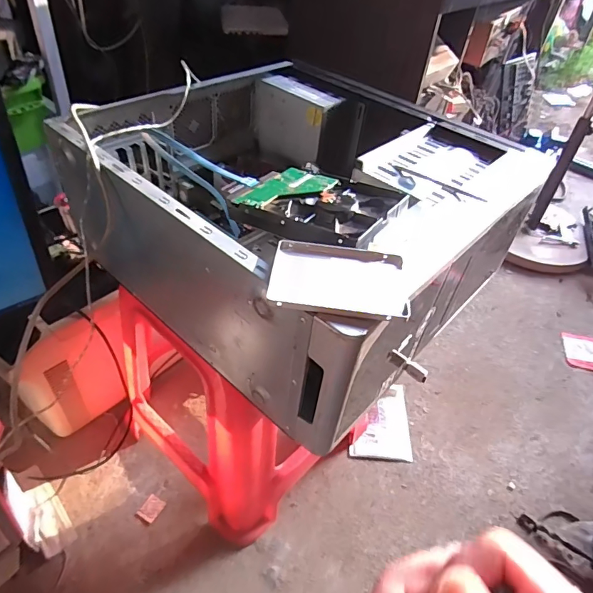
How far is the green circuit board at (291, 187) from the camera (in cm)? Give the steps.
Opposite edges: (231, 203), (331, 177)
Actual span ≈ 10.4 cm
Span in pixels = √((331 - 231)² + (203 - 177)²) = 103 px
Focal length ≈ 440 px
Depth = focal length × actual span / span in pixels = 440 × 10.4 / 103 = 44.4 cm
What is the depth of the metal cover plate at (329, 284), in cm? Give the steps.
Opposite edges: (268, 279), (407, 297)
Actual span ≈ 10.7 cm
Span in pixels = √((407 - 268)² + (297 - 279)²) = 140 px
Depth = focal length × actual span / span in pixels = 440 × 10.7 / 140 = 33.6 cm
